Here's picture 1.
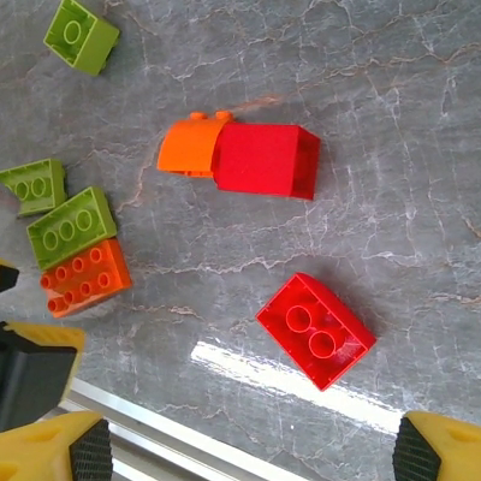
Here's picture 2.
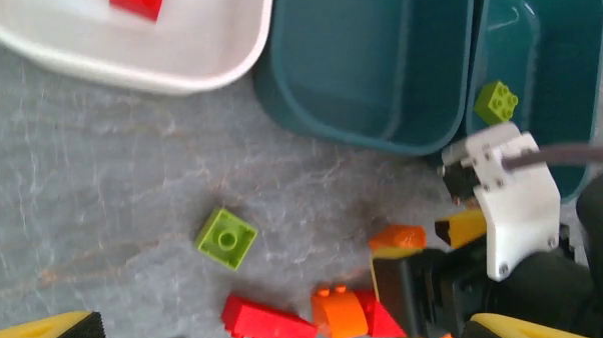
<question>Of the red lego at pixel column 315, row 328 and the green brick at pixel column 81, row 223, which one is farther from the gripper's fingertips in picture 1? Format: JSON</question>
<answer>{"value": "green brick"}</answer>
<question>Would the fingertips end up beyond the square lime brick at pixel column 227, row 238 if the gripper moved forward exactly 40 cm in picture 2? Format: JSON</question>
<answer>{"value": true}</answer>
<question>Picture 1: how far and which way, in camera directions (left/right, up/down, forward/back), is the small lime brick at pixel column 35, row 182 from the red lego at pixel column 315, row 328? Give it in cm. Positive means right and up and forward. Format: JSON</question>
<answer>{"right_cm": -17.1, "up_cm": 8.2, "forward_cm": 9.0}</answer>
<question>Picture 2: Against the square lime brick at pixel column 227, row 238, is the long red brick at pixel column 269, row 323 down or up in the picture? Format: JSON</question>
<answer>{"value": "down"}</answer>
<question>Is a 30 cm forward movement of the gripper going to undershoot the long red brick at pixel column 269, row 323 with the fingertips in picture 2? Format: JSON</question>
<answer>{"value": false}</answer>
